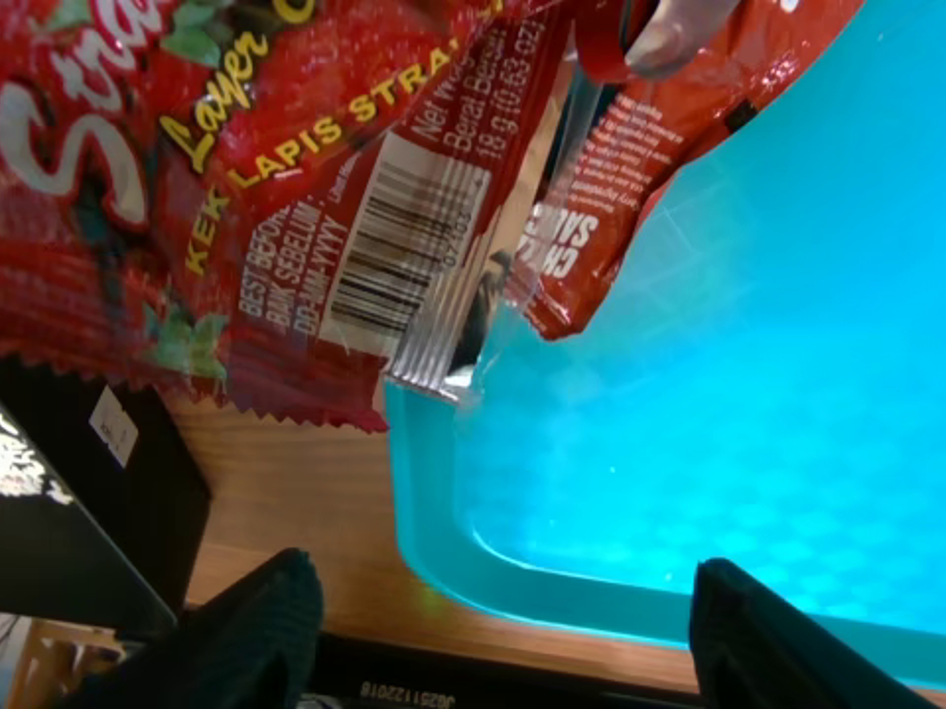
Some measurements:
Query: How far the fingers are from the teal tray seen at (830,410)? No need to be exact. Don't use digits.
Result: one hundred six millimetres
